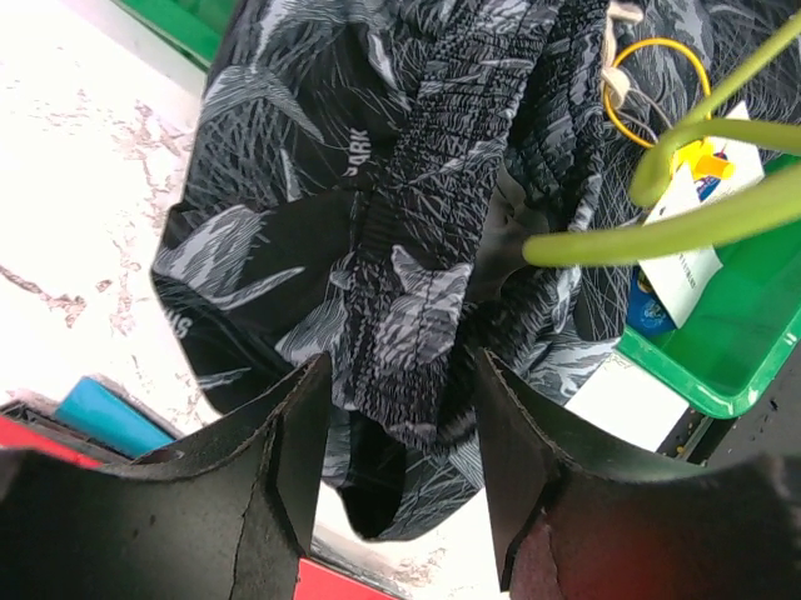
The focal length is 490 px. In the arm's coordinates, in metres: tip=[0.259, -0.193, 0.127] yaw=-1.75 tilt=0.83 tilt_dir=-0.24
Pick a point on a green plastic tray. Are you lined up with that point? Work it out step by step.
Green plastic tray: at (739, 338)
Where the gripper would land if lowered straight down: (402, 363)
Gap right in the picture ~ 0.170 m
Gap up in the picture ~ -0.005 m (measured in the arm's xy plane; from this camera angle, the point appears above the landing spot)
Picture right, in the arm's axes = (cos(yaw), sin(yaw)) = (cos(-1.75), sin(-1.75)) = (-0.178, -0.984)
Picture up, in the arm's axes = (-sin(yaw), cos(yaw)) = (0.984, -0.178)
Move = gap right * picture right + gap up * picture up = 0.170 * (-0.178, -0.984) + (-0.005) * (0.984, -0.178) = (-0.035, -0.166) m
Target = tip + move = (0.259, -0.193) + (-0.035, -0.166) = (0.224, -0.359) m
Distance to move = sqrt((-0.035)**2 + (-0.166)**2) = 0.170 m
Lined up (within 0.02 m)? 0.170 >= 0.02, so no
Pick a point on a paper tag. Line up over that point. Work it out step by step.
Paper tag: at (680, 278)
Where the gripper would land if lowered straight down: (402, 363)
Gap right in the picture ~ 0.148 m
Gap up in the picture ~ 0.025 m
Picture right, in the arm's axes = (cos(yaw), sin(yaw)) = (cos(-1.75), sin(-1.75)) = (-0.178, -0.984)
Picture up, in the arm's axes = (-sin(yaw), cos(yaw)) = (0.984, -0.178)
Move = gap right * picture right + gap up * picture up = 0.148 * (-0.178, -0.984) + 0.025 * (0.984, -0.178) = (-0.002, -0.150) m
Target = tip + move = (0.259, -0.193) + (-0.002, -0.150) = (0.257, -0.343) m
Distance to move = sqrt((-0.002)**2 + (-0.150)**2) = 0.150 m
Lined up to begin with (within 0.02 m)? 0.150 >= 0.02, so no
